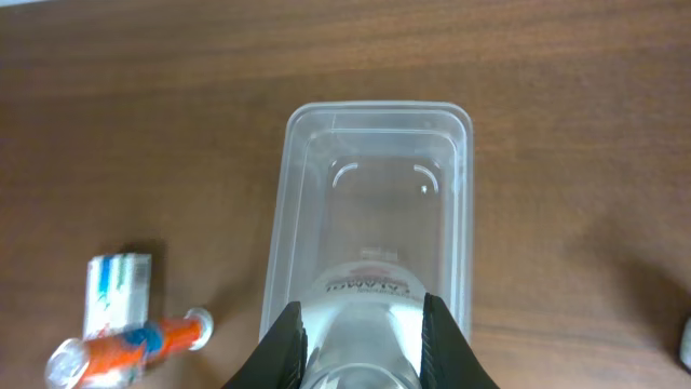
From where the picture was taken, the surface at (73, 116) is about 17.5 in away.
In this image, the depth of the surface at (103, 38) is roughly 18.2 in.
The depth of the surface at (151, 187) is 15.7 in.
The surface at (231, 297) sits 13.9 in from the camera.
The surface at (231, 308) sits 13.8 in from the camera.
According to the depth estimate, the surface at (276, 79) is 15.5 in from the camera.
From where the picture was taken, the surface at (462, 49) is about 14.1 in away.
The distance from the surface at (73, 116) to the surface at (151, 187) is 6.4 in.
